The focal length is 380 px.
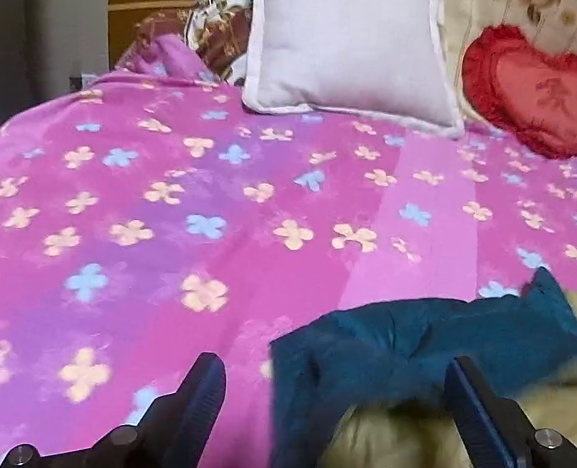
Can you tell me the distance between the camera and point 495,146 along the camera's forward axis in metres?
0.673

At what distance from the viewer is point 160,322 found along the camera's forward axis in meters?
0.265

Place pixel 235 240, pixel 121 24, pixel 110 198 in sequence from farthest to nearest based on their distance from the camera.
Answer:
1. pixel 121 24
2. pixel 110 198
3. pixel 235 240

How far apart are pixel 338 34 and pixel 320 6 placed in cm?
7.9

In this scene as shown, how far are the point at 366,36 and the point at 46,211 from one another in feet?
1.934

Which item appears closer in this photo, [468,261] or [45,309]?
[45,309]

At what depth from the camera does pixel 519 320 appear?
241 mm

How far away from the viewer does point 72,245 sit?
1.053 ft

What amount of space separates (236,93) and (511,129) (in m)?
0.630

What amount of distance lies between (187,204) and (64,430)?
0.814ft

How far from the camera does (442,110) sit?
0.666 metres

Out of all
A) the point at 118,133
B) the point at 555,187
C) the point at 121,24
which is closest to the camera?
the point at 118,133

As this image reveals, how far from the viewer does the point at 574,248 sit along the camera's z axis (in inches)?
15.61

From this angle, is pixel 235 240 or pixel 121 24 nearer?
pixel 235 240

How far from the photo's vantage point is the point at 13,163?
420 millimetres

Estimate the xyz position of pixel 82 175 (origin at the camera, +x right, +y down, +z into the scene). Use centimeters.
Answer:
(-24.8, -7.4, 41.0)

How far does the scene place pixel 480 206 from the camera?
0.441 meters

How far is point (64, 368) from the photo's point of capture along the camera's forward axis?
22.3 centimetres

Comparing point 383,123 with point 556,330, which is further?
point 383,123

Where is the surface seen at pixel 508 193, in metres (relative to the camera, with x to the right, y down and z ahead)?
(0.311, -0.064, 0.483)

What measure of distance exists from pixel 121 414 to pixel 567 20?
3.857ft

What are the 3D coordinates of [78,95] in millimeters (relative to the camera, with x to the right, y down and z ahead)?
(-335, -223, 515)

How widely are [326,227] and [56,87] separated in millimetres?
1492
